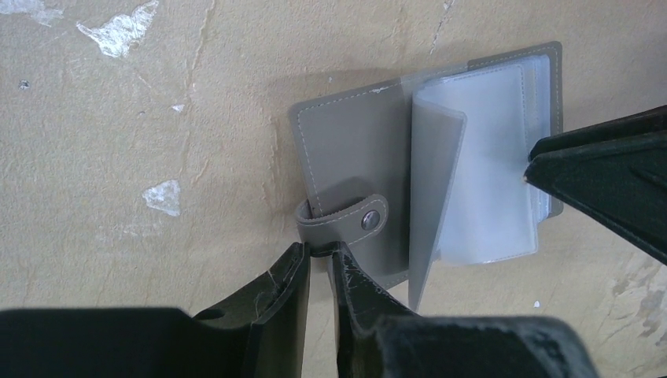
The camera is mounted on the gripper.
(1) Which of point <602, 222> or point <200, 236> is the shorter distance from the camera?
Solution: point <602, 222>
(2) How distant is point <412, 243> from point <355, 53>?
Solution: 3.7 inches
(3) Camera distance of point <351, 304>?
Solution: 3.1 inches
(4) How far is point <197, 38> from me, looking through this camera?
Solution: 5.5 inches
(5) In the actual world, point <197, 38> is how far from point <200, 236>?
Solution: 3.5 inches
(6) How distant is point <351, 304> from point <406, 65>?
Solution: 5.1 inches
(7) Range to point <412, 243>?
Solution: 6.4 inches
